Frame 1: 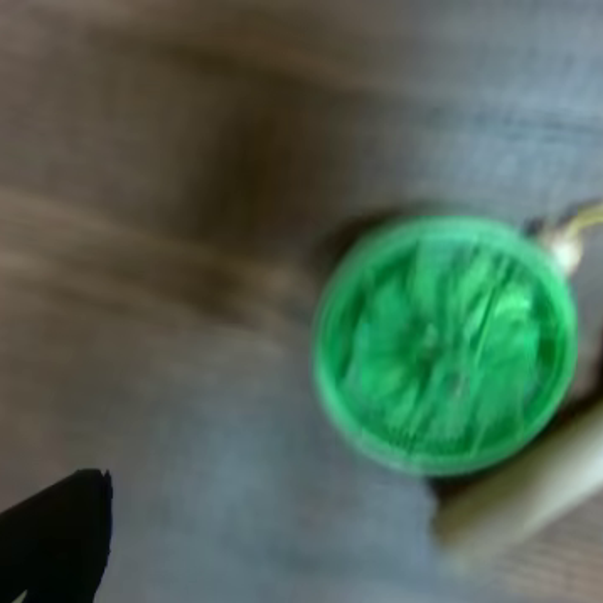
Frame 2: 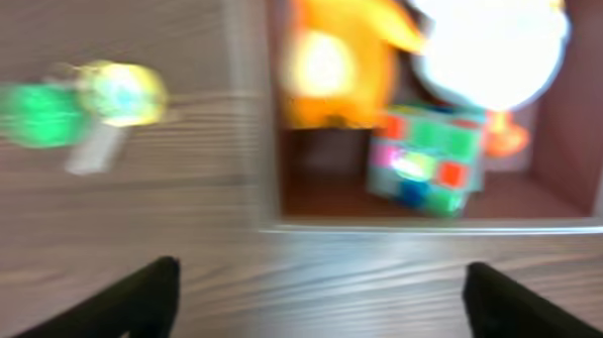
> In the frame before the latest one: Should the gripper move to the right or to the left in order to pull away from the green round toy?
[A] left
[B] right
[A]
